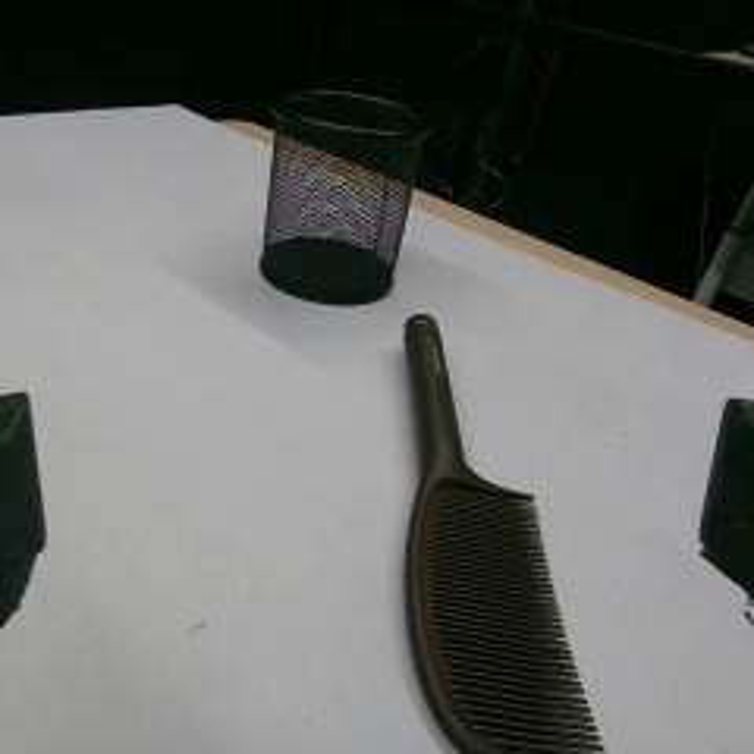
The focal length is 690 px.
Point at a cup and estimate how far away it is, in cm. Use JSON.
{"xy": [350, 136], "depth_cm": 33.7}
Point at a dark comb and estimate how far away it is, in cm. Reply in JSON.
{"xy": [491, 655], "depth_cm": 20.1}
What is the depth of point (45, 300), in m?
0.352
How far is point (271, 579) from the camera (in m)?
0.222
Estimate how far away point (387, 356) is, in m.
0.350
